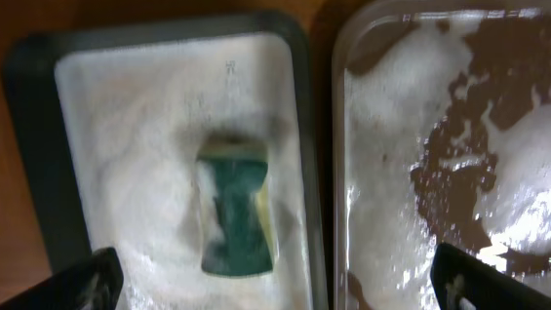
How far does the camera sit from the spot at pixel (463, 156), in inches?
9.5 in
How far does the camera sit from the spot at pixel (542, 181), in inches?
9.7 in
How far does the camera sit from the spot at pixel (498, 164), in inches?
9.6 in
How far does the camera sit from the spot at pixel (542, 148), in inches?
9.4 in
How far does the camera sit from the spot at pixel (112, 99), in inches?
9.2 in
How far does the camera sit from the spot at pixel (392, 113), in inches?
9.3 in
